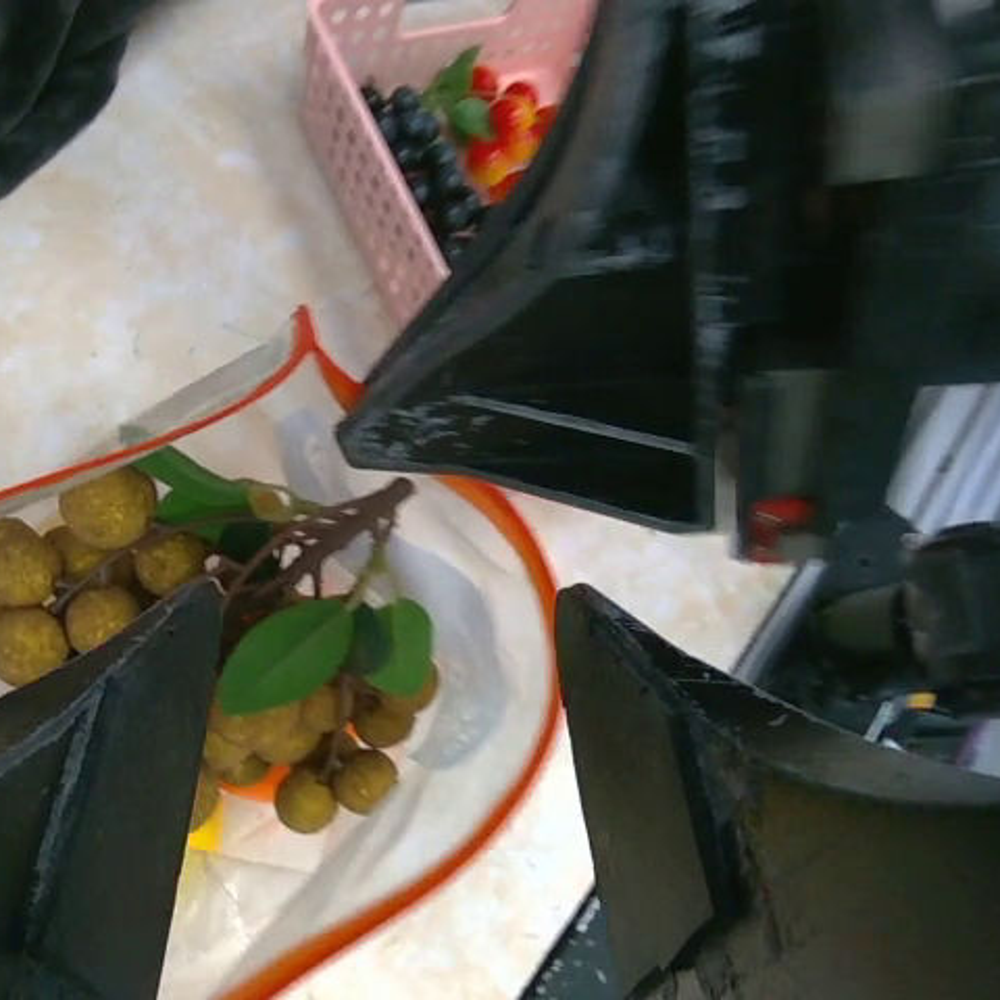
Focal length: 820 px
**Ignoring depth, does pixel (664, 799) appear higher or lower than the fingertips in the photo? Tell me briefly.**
In the photo, pixel (664, 799) appears lower than the fingertips.

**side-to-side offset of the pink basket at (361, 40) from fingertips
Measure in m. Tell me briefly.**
0.017 metres left, roughly.

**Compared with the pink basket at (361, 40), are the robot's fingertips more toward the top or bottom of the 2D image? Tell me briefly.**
The robot's fingertips are nearer the bottom of the 2D image than the pink basket at (361, 40).

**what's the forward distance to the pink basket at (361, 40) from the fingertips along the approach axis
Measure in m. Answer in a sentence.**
That'd be 0.405 metres.

